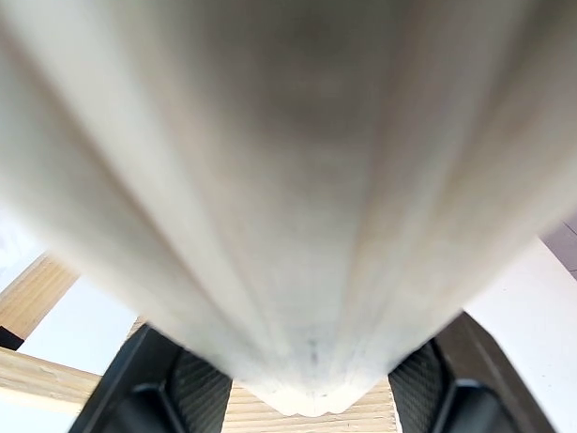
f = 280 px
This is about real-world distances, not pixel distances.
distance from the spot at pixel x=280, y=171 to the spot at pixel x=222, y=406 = 6.4 cm
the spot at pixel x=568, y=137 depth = 4.2 cm
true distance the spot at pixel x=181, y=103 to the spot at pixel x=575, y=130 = 5.8 cm
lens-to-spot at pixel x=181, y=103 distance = 4.3 cm
